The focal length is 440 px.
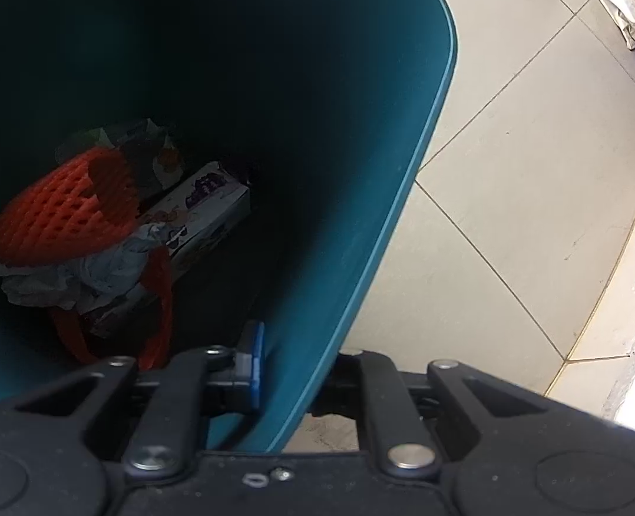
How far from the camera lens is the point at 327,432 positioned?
34.6 centimetres

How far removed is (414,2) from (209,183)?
9.03 inches

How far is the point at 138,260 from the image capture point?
0.875 feet

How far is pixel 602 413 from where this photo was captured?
0.310 m

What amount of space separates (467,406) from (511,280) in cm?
40.2

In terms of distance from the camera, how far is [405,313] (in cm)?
39.7

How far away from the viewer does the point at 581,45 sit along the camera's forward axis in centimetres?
59.3

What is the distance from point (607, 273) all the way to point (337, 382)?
1.720ft

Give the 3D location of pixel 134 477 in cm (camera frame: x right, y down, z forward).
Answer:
(-2.5, 3.2, 5.3)

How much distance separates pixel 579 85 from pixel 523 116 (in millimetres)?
173

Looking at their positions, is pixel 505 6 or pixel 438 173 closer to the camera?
pixel 438 173

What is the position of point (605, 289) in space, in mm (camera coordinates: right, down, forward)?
(356, 44, 463)

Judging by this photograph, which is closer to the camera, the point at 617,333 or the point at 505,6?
the point at 617,333

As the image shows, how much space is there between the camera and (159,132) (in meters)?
0.304

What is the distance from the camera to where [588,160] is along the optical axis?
0.516 meters

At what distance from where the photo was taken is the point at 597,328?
1.367 feet

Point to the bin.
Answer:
(412, 156)
